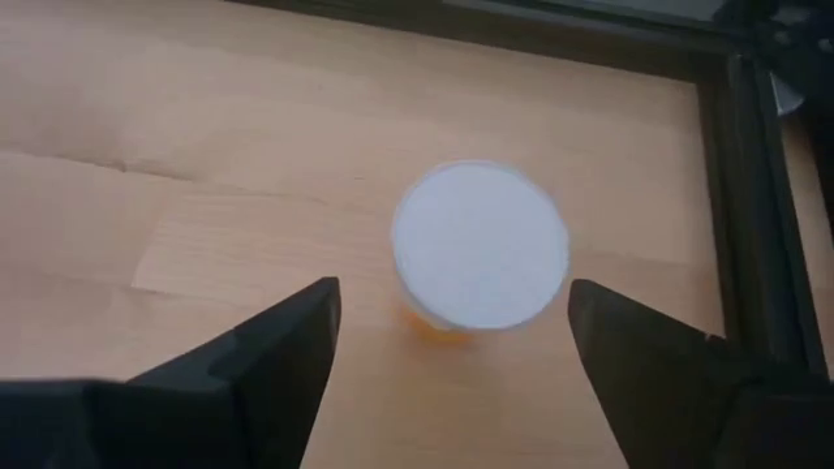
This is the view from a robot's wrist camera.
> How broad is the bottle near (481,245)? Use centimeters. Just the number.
4.8
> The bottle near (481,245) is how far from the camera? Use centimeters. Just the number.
11.2
